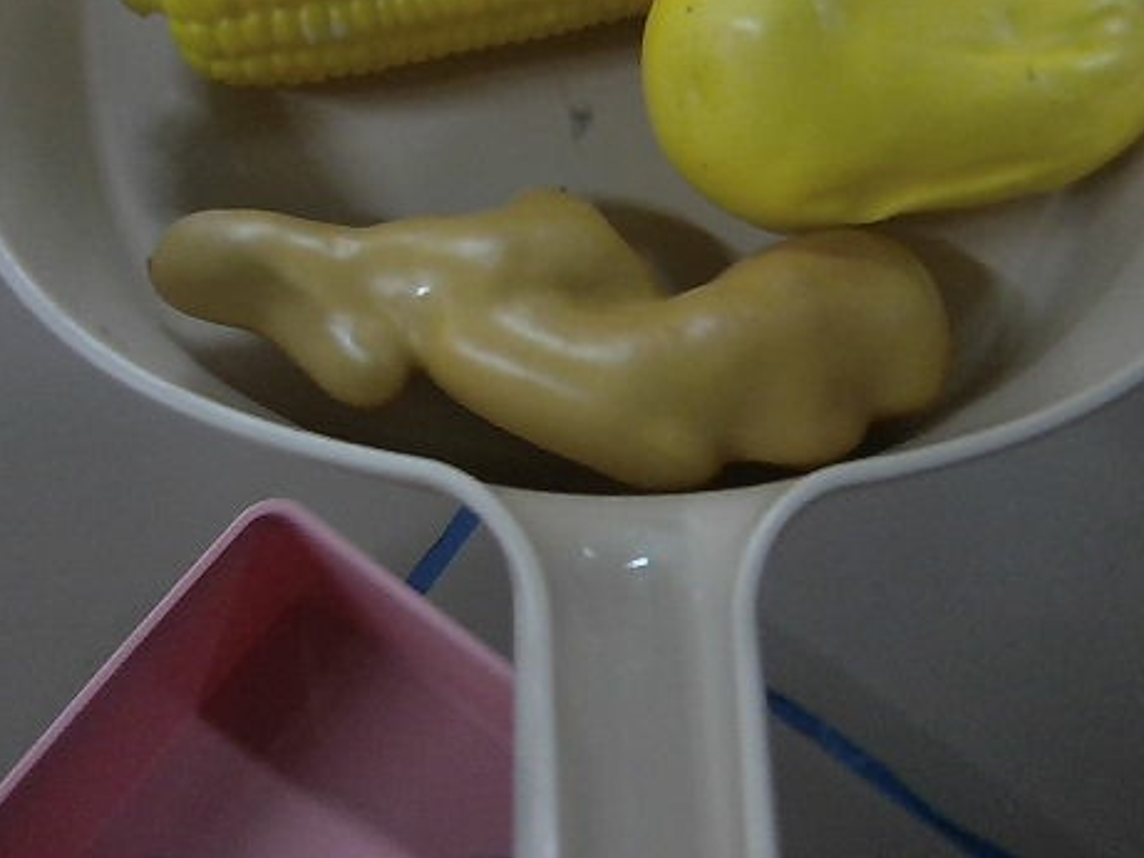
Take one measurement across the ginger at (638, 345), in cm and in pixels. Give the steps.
Real size ≈ 12.0 cm
Opposite edges: (155, 284), (942, 384)
Size in pixels = sqrt((942 - 155)^2 + (384 - 284)^2) = 793 px
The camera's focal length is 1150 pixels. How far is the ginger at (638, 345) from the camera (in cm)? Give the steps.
Depth = focal length * real size / size in pixels = 1150 * 12.0 / 793 = 17.4 cm
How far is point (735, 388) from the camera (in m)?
0.161
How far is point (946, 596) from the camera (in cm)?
48.1
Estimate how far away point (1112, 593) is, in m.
0.489
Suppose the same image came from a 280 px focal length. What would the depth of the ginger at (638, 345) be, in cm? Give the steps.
Depth = focal length * real size / size in pixels = 280 * 12.0 / 793 = 4.2 cm
